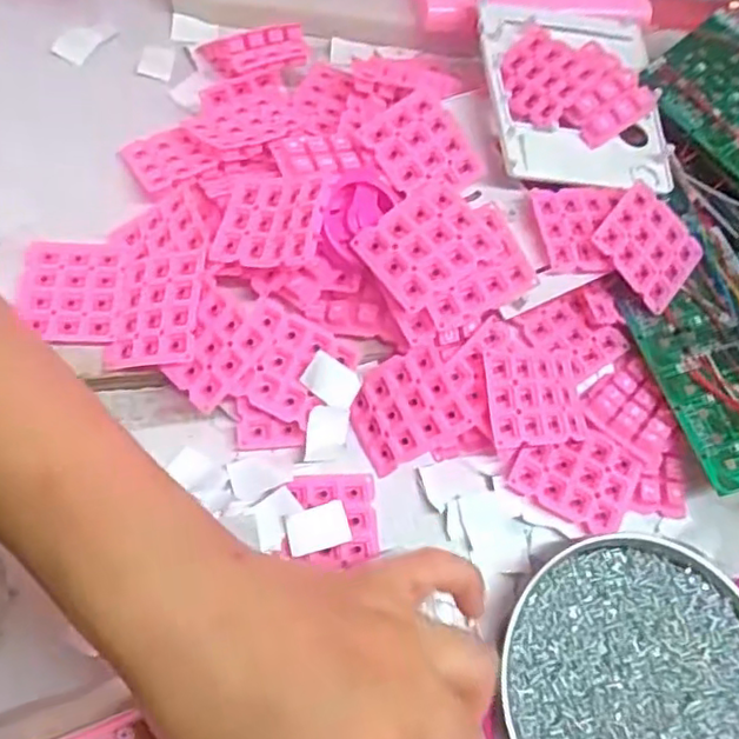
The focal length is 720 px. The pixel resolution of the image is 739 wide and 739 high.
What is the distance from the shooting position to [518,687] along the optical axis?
0.333 m

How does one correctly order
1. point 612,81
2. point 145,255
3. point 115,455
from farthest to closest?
point 612,81 > point 145,255 > point 115,455

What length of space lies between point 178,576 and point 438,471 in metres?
0.179

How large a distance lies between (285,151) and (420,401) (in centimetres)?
15.3

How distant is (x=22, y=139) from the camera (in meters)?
0.430

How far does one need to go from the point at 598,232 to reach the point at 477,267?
0.260ft

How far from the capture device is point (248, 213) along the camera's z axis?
0.375 meters

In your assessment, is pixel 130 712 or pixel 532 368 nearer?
pixel 130 712

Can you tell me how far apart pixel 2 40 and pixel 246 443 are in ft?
1.005

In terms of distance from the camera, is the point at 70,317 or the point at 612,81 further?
the point at 612,81

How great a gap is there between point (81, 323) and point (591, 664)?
29.9 centimetres

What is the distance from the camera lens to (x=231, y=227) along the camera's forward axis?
1.223ft

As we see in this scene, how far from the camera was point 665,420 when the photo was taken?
39.1cm

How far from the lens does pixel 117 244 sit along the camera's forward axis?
0.388 metres

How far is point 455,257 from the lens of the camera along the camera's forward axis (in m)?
0.357

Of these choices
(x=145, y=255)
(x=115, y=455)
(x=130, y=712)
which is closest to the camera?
(x=115, y=455)

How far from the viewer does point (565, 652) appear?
13.47 inches

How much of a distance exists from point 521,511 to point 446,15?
1.056ft

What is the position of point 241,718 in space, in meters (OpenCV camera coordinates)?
(-0.038, 0.104, 0.215)

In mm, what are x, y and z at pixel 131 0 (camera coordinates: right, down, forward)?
(-161, -249, 487)

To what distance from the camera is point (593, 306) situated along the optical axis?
0.407m

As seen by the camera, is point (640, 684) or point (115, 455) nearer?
point (115, 455)

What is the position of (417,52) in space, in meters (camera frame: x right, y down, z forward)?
(0.033, -0.218, 0.497)
